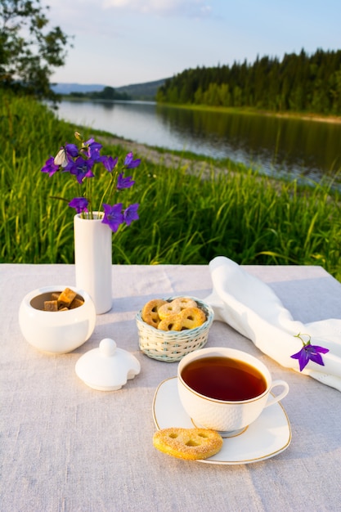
Q1. To pick up the white sugar bowl located at (56, 321), how wide is it across?
A1. My estimate is 96 mm.

Q2. To pick up the white teacup located at (225, 388), how wide is it across?
A2. My estimate is 92 mm.

Q3. To pick up the white wicker basket located at (173, 338), how wide is it across?
A3. My estimate is 94 mm.

Q4. To pick up the white ceramic vase located at (94, 260), how wide is it across?
A4. My estimate is 53 mm.

Q5. What would the white ceramic vase located at (94, 260) measure tip to tip?
A5. Looks like 144 mm.

Q6. What's the real length of the ring-shaped cookie located at (188, 442), longest dimension?
A6. 71 mm or so.

